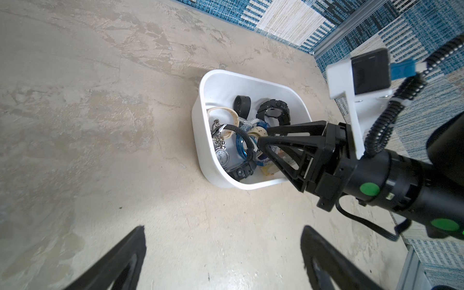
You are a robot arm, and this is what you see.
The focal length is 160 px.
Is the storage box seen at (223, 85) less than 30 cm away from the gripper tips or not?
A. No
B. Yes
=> B
